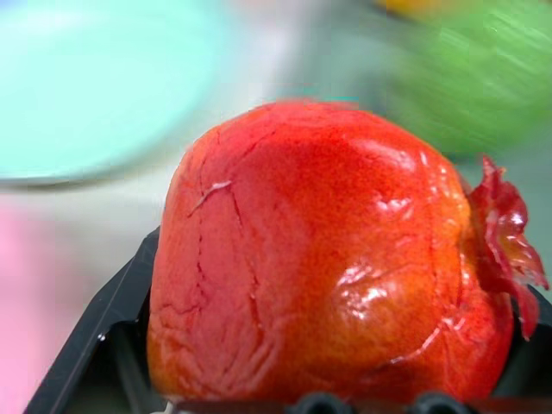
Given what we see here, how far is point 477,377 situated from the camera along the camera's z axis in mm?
58

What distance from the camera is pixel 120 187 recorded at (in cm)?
17.0

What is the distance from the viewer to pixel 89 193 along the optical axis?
0.556 ft

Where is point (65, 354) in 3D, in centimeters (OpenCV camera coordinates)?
(-3.6, 2.5, 5.7)

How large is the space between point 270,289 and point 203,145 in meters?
0.030

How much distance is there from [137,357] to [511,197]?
0.076m

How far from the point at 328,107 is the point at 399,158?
0.69 inches

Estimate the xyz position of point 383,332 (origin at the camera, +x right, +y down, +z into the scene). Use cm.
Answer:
(1.7, 2.0, 5.4)

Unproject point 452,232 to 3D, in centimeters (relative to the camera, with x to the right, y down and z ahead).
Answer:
(3.1, 0.4, 6.0)

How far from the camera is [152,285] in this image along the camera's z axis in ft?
0.211

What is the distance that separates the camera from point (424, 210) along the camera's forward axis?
0.059 meters

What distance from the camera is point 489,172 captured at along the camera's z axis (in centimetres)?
6.4

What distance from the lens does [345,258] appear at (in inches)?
2.14

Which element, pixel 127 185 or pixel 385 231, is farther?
pixel 127 185

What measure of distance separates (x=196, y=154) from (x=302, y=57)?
0.589ft

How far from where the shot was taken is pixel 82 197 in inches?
6.65

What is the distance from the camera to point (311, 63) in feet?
0.707

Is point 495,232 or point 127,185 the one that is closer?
point 495,232

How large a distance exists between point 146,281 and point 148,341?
0.036 feet
